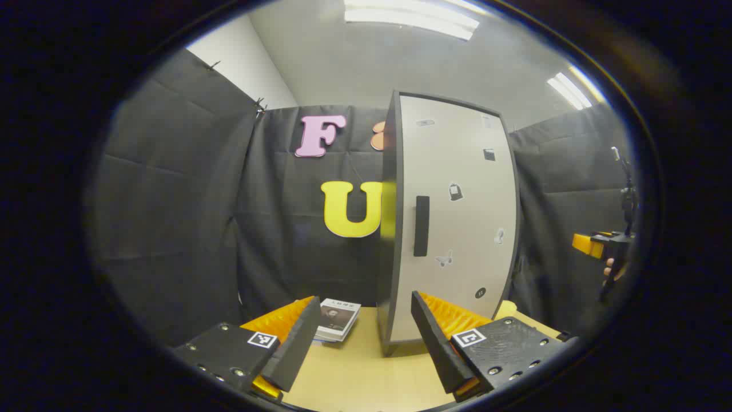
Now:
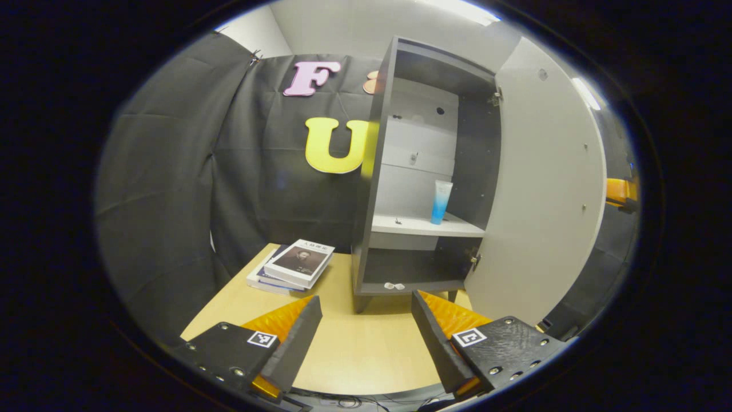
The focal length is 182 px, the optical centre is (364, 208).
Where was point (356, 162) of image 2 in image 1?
[374, 225]
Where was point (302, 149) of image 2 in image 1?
[321, 215]
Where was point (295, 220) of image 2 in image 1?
[321, 281]
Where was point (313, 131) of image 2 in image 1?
[329, 195]
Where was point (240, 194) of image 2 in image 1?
[264, 256]
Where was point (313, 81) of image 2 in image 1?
[322, 140]
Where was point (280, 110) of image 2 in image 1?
[294, 173]
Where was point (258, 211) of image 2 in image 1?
[283, 272]
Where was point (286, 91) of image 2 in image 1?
[297, 152]
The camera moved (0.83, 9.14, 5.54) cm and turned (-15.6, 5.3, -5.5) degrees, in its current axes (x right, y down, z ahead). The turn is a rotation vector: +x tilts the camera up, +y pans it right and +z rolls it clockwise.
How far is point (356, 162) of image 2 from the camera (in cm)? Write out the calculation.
Match in image 1: (374, 225)
Lens distortion: too large to triangulate
Estimated depth ≈ 85.6 cm
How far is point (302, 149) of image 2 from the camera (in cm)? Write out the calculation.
Match in image 1: (321, 215)
Lens distortion: too large to triangulate
Estimated depth ≈ 82.9 cm
